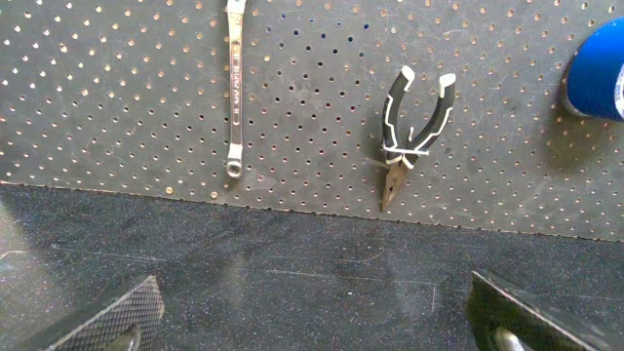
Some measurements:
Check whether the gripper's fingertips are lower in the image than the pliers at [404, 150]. yes
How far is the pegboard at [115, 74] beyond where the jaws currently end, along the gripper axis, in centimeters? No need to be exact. 24
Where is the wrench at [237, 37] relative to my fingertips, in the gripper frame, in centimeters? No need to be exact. left: 8; up: 6; forward: 24
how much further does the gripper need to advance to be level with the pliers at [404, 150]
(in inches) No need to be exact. 9
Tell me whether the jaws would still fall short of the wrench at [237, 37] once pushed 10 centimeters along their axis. yes
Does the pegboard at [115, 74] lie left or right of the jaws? left
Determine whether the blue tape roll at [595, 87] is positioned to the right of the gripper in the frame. yes
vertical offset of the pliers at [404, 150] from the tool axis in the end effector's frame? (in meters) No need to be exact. down: 0.04
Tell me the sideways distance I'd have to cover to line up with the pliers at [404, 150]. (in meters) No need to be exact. right: 0.08
